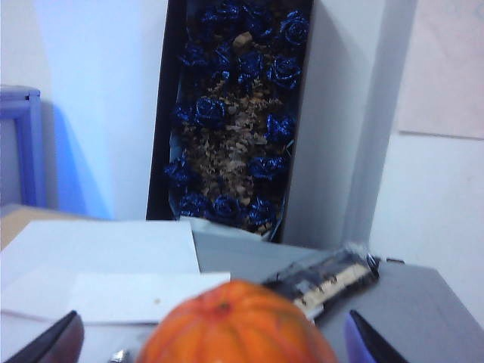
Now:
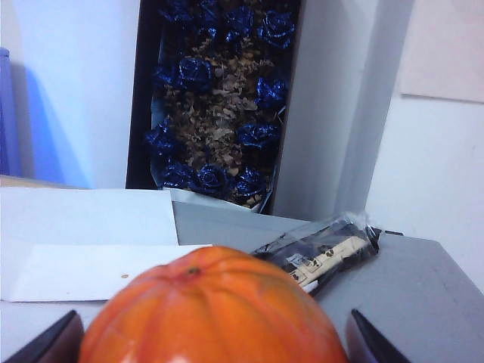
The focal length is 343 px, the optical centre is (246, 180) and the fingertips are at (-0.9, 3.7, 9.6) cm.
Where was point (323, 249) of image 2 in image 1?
[328, 277]
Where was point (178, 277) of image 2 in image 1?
[213, 311]
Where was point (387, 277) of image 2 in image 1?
[388, 302]
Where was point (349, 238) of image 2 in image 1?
[351, 267]
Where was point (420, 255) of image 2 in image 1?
[417, 282]
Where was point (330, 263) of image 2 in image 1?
[334, 290]
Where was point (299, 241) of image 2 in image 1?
[306, 270]
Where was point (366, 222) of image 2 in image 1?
[367, 252]
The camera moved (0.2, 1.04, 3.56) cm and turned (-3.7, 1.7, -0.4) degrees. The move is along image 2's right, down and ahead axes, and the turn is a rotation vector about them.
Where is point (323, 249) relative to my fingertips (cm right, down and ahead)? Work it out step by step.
In image 1: (328, 277)
Lens distortion: small
Without the rotation = (328, 277) rotated by (3.7, -1.7, 0.4) degrees = (316, 253)
Disparity in x = 316 − 323 = -7 px, too small to triangulate
Depth ≈ 23.9 cm
Right of the camera = (x − centre x) × depth ÷ focal length = (323 − 246) × 23.9 ÷ 343 = 5.4 cm
Down from the camera = (y − centre y) × depth ÷ focal length = (249 − 180) × 23.9 ÷ 343 = 4.8 cm
Offset = (right, down, depth) − fingertips = (5.4, 4.8, 23.9) − (-0.9, 3.7, 9.6) = (6.3, 1.1, 14.3) cm
Would closing now pinch that exact spot? no
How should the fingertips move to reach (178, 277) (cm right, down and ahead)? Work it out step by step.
In image 1: (213, 311)
Lens distortion: small
Without the rotation = (213, 311) rotated by (3.7, -1.7, 0.4) degrees = (203, 286)
Disparity in x = 203 − 178 = 25 px
Pixels from centre = 203 − 246 = -43 px
Depth = (focal length × move right − pixels from centre × move ahead) ÷ disparity = (343 × 0.2 − (-43) × 3.56) ÷ 25 = (68.6 − (-153.08)) ÷ 25 = 221.68 ÷ 25 = 8.9 cm
Right of the camera = (x − centre x) × depth ÷ focal length = (178 − 246) × 8.9 ÷ 343 = -1.8 cm
Down from the camera = (y − centre y) × depth ÷ focal length = (277 − 180) × 8.9 ÷ 343 = 2.5 cm
Offset = (right, down, depth) − fingertips = (-1.8, 2.5, 8.9) − (-0.9, 3.7, 9.6) = (-0.9, -1.2, -0.7) cm
Would closing now pinch that exact spot? maybe
